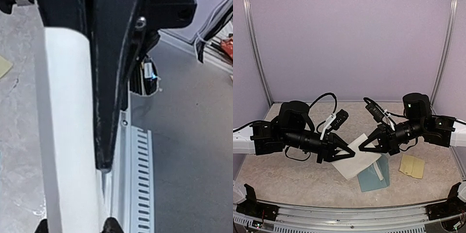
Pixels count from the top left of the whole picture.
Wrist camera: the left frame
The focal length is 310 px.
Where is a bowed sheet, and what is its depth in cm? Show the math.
Location: (69, 155)
Opposite edges: (41, 155), (94, 151)
Size in pixels = sqrt((94 - 41)^2 + (155 - 151)^2) = 53 px
True size ≈ 1.3 cm
Distance from the camera = focal length * true size / size in pixels = 310 * 1.3 / 53 = 7.6 cm
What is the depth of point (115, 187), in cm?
40.5
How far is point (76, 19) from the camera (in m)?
0.088
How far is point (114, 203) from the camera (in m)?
0.387
